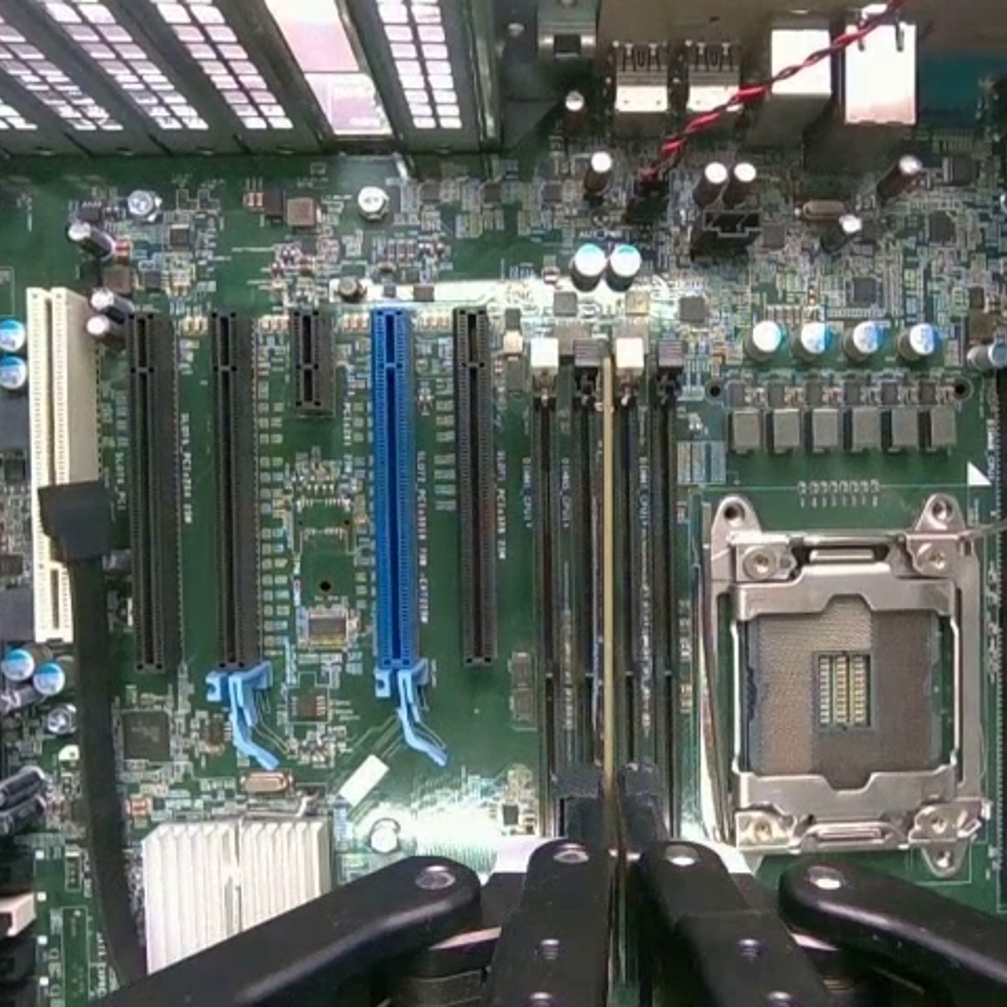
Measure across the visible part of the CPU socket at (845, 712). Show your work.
True size: about 8.3 cm
Edge pixels: (839, 533), (851, 850)
Size in pixels = sqrt((851 - 839)^2 + (850 - 533)^2) = 317 px
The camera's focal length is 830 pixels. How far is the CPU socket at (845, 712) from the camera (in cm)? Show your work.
Depth = focal length * true size / size in pixels = 830 * 8.3 / 317 = 21.7 cm
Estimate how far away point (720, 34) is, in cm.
19.4
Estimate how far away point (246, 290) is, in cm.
21.3
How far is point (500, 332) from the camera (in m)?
0.215
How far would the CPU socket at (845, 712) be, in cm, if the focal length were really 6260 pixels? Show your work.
Depth = focal length * true size / size in pixels = 6260 * 8.3 / 317 = 163.9 cm
